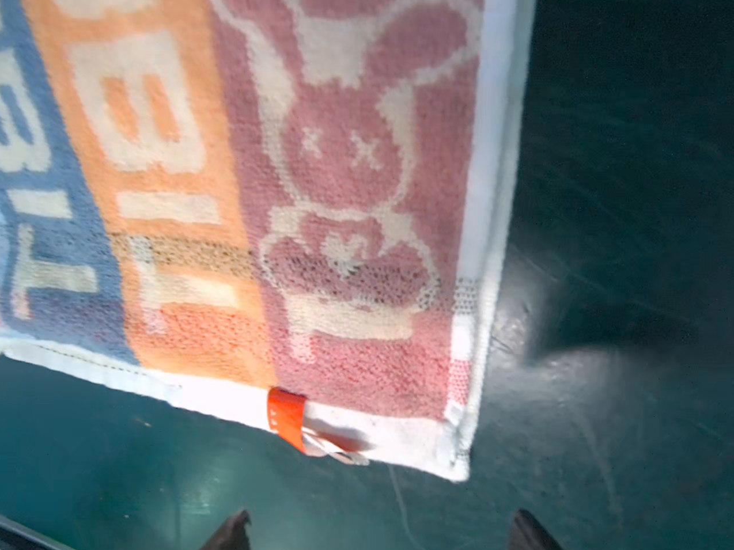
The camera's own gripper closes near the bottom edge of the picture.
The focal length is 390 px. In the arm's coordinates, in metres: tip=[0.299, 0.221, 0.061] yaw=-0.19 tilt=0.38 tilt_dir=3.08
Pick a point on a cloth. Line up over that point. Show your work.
Cloth: pixel (192, 194)
Where the gripper would land: (410, 422)
Offset right in the picture ≈ -0.068 m
Offset up in the picture ≈ 0.064 m
Picture right, in the arm's axes = (cos(yaw), sin(yaw)) = (cos(-0.19), sin(-0.19)) = (0.982, -0.189)
Picture up, in the arm's axes = (-sin(yaw), cos(yaw)) = (0.189, 0.982)
Move = offset right × picture right + offset up × picture up = -0.068 × (0.982, -0.189) + 0.064 × (0.189, 0.982) = (-0.055, 0.076) m
Goal = tip + move = (0.299, 0.221) + (-0.055, 0.076) = (0.244, 0.297) m
Length of the move = √((-0.055)² + 0.076²) = 0.094 m
Lined up before the move (within 0.02 m)? 0.094 ≥ 0.02, so no
